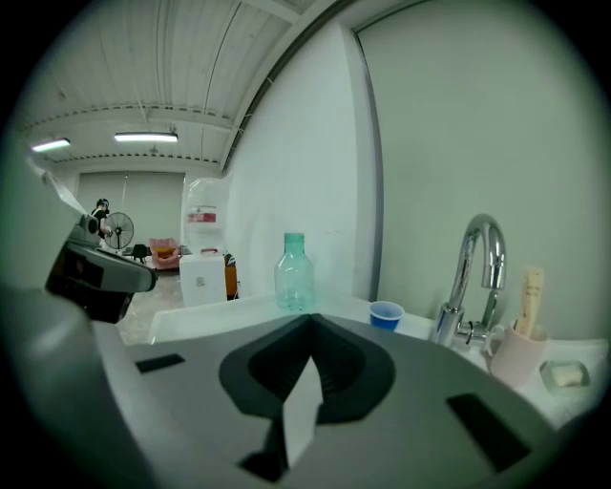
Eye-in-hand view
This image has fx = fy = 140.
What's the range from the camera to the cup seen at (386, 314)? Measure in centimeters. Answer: about 25.4 cm
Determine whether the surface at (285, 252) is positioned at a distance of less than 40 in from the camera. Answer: yep
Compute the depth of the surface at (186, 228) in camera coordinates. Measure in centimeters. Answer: about 75.9 cm
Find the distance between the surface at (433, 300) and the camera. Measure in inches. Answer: about 12.5 in
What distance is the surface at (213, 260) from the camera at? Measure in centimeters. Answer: about 78.9 cm
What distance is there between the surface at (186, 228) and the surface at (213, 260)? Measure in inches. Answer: about 11.1 in
